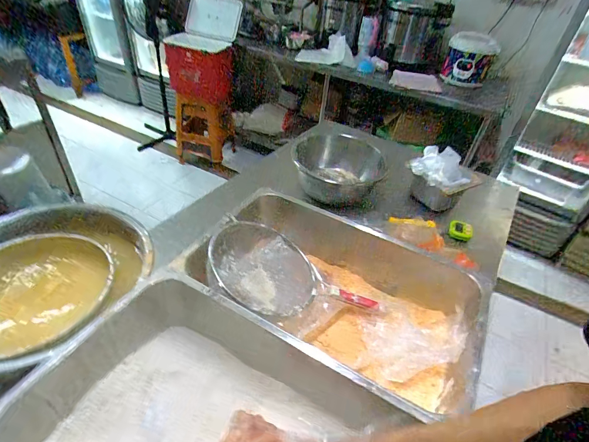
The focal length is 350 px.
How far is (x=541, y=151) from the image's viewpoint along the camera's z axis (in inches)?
75.74

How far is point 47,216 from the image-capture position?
70.9 cm

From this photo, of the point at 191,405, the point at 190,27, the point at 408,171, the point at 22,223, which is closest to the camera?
the point at 191,405

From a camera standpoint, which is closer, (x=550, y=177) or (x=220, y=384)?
(x=220, y=384)

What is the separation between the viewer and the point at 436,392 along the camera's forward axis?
597mm

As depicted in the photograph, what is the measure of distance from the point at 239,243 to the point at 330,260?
0.737 feet

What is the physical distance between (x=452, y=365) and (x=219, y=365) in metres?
0.410

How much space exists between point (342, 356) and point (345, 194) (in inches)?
20.21

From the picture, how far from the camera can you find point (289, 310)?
2.300 ft

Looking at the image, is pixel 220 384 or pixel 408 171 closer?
pixel 220 384

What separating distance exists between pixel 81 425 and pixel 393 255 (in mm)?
631

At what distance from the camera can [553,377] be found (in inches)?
63.81

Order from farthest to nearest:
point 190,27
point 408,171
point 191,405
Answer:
point 190,27, point 408,171, point 191,405

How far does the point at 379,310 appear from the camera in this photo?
74.4 cm

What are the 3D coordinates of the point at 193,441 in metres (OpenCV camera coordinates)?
(-0.160, 0.349, 0.550)

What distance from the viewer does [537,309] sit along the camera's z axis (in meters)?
1.711

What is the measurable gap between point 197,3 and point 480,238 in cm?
220.3

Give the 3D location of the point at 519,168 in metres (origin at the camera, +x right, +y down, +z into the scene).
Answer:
(1.270, -0.293, 1.948)

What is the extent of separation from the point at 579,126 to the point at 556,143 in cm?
12.4

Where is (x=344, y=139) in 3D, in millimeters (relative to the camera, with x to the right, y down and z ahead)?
(176, -287, 1219)

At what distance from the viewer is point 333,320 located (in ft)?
2.351

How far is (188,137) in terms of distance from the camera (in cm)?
246.8

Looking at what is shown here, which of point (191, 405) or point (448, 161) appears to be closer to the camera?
point (191, 405)
